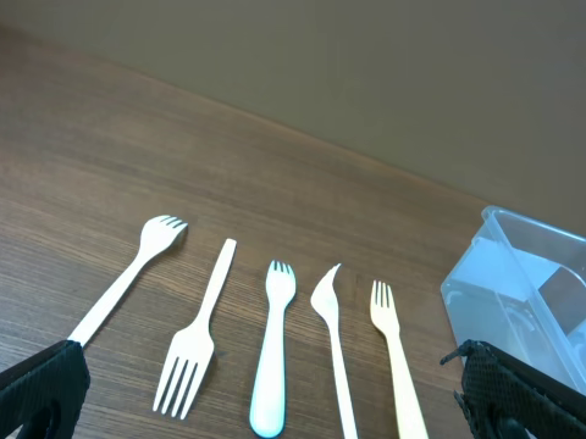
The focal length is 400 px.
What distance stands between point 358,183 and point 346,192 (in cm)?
4.0

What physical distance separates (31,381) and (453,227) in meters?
0.54

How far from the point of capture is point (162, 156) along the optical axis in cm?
43.9

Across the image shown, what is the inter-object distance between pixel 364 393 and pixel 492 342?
11.7 centimetres

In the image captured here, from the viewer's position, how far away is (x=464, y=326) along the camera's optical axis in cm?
36.3

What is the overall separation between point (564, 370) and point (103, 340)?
0.28 meters

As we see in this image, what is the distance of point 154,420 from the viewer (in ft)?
0.73

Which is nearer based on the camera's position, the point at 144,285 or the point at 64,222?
the point at 144,285

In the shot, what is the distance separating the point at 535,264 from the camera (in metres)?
0.40

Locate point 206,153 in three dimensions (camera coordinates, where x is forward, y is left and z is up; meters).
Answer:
(0.475, 0.104, 0.080)

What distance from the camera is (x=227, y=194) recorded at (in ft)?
1.39

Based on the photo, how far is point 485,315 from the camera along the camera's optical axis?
341 millimetres

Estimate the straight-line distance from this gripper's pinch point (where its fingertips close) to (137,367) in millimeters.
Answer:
186

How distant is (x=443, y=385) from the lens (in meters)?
0.32

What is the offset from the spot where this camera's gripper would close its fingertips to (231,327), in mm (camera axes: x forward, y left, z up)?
(198, 41, -46)

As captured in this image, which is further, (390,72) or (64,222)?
(390,72)

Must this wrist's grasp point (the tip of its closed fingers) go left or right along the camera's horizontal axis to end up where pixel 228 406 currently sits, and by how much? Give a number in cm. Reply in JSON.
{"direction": "left", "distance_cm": 3.5}

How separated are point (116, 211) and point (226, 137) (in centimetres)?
21.6

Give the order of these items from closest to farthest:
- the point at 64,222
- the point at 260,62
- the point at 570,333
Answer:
the point at 64,222
the point at 570,333
the point at 260,62

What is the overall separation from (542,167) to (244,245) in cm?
49.7

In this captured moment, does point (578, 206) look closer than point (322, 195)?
No

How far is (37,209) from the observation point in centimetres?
31.7

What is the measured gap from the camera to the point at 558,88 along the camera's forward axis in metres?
0.55

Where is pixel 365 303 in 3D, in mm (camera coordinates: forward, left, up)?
(364, -66, -76)

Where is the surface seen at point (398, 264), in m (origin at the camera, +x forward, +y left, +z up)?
(0.430, -0.113, -0.048)

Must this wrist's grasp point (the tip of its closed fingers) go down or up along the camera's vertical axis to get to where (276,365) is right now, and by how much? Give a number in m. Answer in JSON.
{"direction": "down", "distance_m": 0.068}

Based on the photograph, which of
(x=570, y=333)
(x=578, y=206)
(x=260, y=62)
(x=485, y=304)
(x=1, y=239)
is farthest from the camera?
(x=578, y=206)
